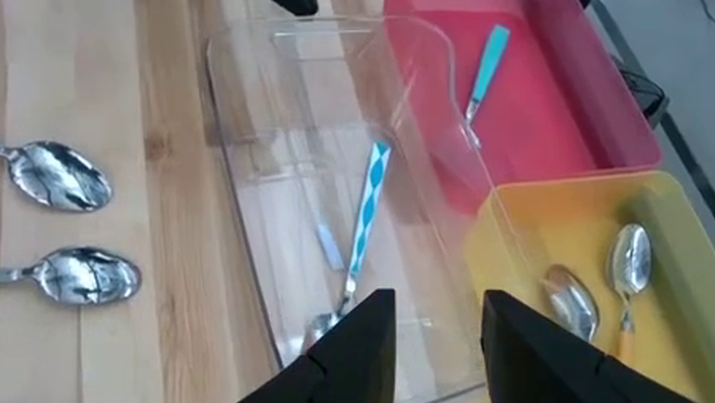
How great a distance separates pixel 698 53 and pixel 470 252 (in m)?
2.40

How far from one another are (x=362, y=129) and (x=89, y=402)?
0.921ft

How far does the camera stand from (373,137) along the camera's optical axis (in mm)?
448

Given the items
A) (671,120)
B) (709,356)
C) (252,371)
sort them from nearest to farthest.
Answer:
(252,371) < (709,356) < (671,120)

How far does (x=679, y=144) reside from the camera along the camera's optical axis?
1.90m

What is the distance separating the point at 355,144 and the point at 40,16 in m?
0.27

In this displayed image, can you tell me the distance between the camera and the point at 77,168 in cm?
36.5

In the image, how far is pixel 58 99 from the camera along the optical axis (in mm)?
396

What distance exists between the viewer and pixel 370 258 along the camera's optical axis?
0.39 meters

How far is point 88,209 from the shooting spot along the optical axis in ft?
1.18

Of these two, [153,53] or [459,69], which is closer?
[153,53]

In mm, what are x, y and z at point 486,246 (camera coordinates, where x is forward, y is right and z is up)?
(381, 97, -33)

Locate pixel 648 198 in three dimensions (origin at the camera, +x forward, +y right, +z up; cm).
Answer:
(43.3, 25.4, 0.3)

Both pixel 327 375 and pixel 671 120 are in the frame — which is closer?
pixel 327 375

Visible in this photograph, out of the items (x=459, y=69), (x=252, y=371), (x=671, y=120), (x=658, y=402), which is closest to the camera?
(x=658, y=402)

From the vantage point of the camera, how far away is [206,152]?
404mm

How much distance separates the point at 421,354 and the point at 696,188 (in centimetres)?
187.1

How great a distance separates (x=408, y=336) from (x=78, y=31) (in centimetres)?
35.2

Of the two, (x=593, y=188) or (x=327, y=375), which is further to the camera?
(x=593, y=188)

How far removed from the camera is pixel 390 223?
0.41 meters

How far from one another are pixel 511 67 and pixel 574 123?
0.09 meters

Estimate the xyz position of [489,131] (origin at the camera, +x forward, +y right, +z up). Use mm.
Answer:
(482, 125, 65)

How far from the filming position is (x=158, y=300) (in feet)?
1.12
